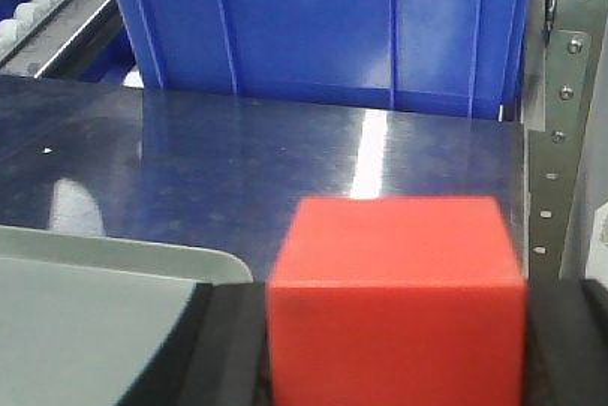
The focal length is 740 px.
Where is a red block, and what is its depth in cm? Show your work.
Pixel: (396, 321)
Opposite edges: (270, 349), (523, 349)
Span in pixels = 523 - 270 = 253 px
Actual span ~ 3.3 cm
Distance from the camera = focal length * actual span / span in pixels = 740 * 3.3 / 253 = 9.7 cm
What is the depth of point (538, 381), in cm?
9.5
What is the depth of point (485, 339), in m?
0.097
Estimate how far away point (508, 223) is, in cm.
48.4
